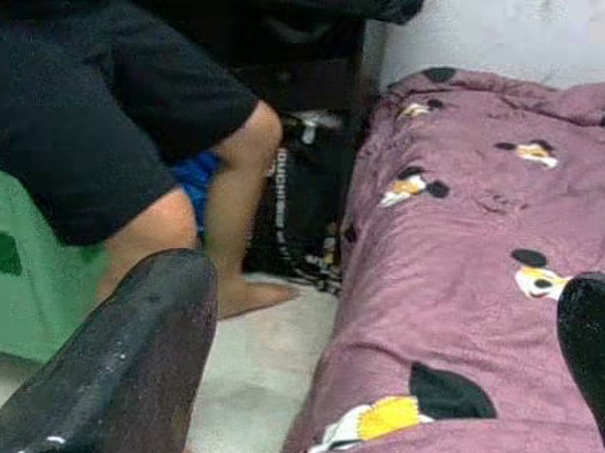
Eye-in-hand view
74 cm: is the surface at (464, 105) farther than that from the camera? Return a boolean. True
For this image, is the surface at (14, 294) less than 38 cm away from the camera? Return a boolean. False
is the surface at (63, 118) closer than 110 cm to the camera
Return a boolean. True
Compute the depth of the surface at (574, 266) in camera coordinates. 73.2 cm
